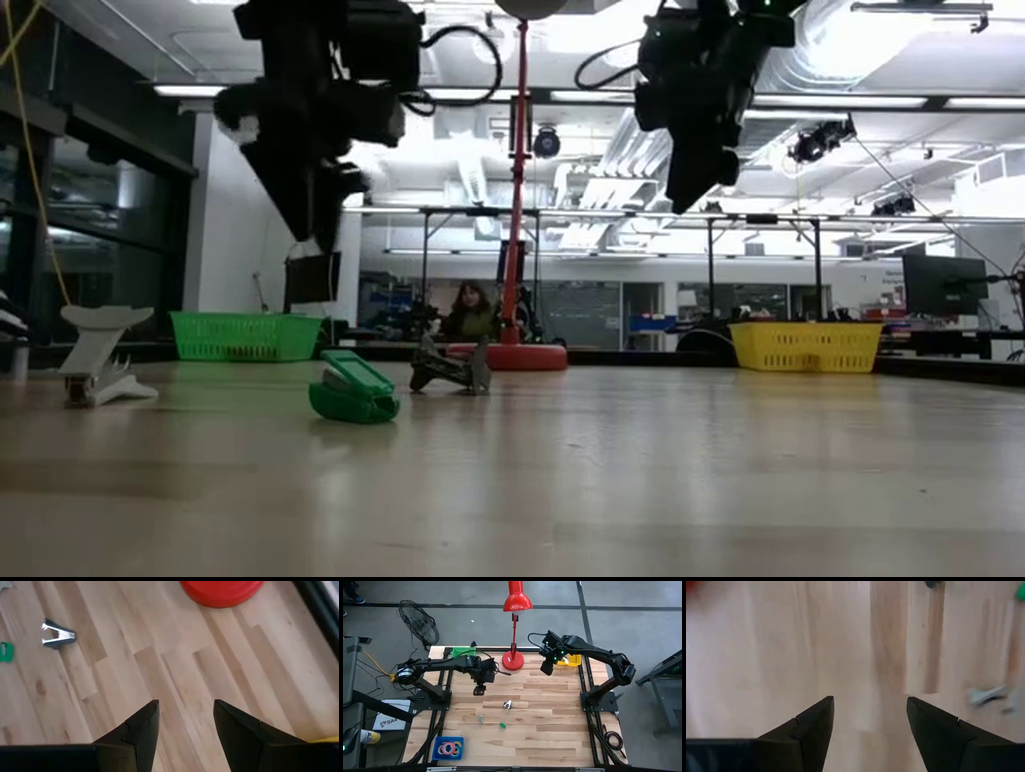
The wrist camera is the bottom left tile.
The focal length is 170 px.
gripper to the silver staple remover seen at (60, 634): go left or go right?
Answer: Left.
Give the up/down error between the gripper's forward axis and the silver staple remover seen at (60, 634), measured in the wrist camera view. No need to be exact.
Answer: 20 mm up.
